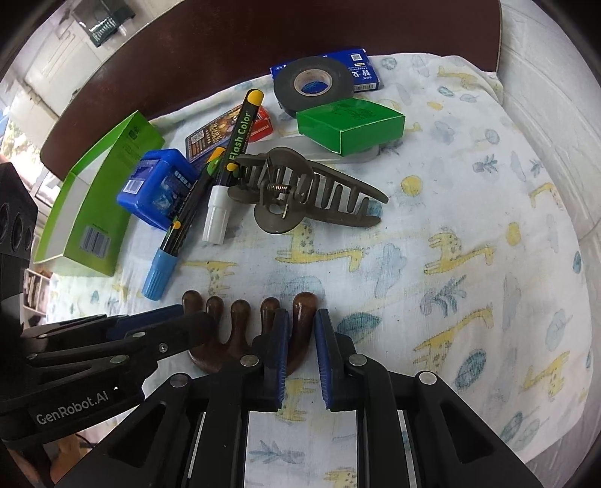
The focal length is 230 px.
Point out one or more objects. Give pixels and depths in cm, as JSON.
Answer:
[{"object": "blue packet", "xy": [361, 71], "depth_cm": 17.2}]

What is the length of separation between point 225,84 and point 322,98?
0.144m

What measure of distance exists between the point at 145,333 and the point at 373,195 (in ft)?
0.458

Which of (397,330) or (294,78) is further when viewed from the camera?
(294,78)

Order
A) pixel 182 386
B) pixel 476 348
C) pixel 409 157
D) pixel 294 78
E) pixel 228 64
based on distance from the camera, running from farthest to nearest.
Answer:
pixel 228 64
pixel 294 78
pixel 409 157
pixel 476 348
pixel 182 386

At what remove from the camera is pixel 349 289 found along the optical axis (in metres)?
0.124

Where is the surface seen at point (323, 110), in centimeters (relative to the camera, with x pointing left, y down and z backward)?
(-1.8, -10.7, -14.6)

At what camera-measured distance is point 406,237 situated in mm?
126

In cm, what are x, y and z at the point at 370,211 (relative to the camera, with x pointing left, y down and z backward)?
(-4.5, -2.8, -13.9)

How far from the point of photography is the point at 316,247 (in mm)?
139

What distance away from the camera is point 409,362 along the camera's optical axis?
0.329 feet

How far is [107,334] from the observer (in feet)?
0.313

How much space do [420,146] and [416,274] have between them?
104 mm

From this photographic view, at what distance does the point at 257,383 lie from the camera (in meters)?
0.069

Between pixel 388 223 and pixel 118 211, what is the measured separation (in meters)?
0.264

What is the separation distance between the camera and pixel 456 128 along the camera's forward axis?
14.5 cm

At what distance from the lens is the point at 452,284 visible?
4.23 inches

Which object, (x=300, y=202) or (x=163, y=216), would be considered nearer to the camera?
(x=300, y=202)
